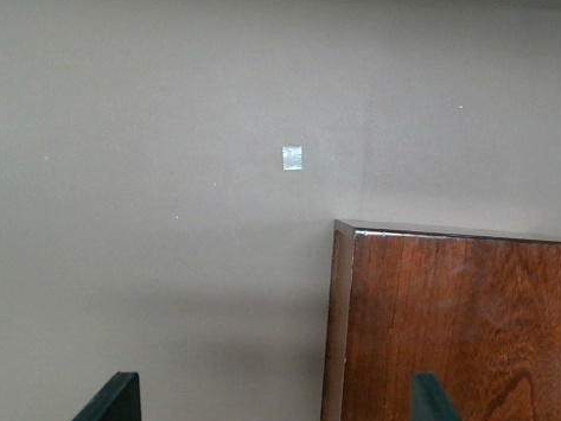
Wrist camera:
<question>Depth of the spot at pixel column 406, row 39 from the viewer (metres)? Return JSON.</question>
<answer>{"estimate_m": 0.591}</answer>
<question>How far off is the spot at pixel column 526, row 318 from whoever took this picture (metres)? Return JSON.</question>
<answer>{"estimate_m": 0.379}</answer>
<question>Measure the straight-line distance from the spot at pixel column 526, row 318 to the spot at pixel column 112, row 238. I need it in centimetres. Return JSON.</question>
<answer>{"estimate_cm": 48.3}</answer>
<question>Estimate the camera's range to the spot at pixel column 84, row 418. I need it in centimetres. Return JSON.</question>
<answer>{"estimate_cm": 12.5}</answer>
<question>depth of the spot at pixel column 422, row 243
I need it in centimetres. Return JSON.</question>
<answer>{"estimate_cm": 38.0}</answer>
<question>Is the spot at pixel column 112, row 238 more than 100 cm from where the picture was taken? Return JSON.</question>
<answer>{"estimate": false}</answer>
